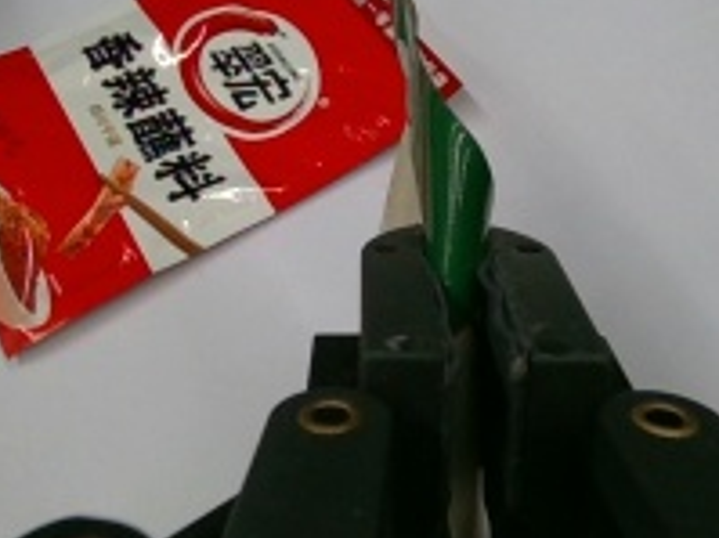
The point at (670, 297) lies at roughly 32.0 cm from the camera.
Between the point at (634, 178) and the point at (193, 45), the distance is 22.1 cm.
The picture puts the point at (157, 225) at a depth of 33.8 cm.
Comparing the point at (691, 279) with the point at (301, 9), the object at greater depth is the point at (301, 9).
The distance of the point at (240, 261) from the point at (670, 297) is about 18.0 cm.
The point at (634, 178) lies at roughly 34.5 cm from the camera.
